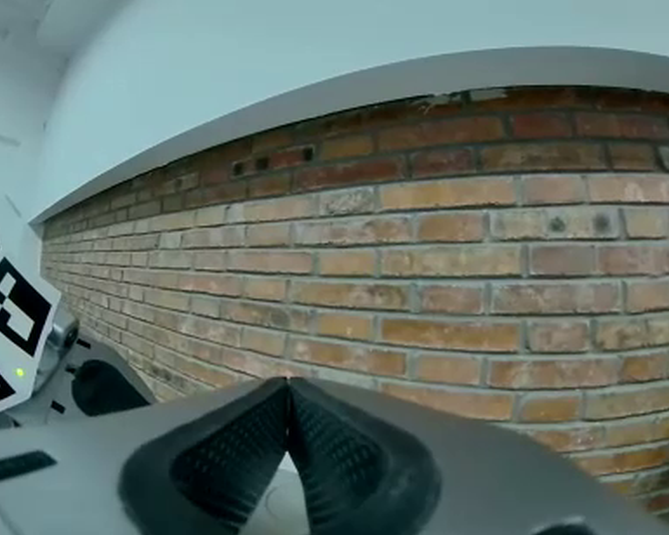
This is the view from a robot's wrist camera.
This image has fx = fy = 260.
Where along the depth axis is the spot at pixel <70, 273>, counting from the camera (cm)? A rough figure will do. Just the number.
100
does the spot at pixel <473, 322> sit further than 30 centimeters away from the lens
yes
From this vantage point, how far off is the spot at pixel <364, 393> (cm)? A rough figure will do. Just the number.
10
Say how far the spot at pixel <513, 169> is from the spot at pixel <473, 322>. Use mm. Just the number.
252
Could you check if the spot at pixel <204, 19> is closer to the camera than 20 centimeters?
no
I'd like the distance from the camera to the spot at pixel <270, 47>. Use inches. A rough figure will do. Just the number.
15
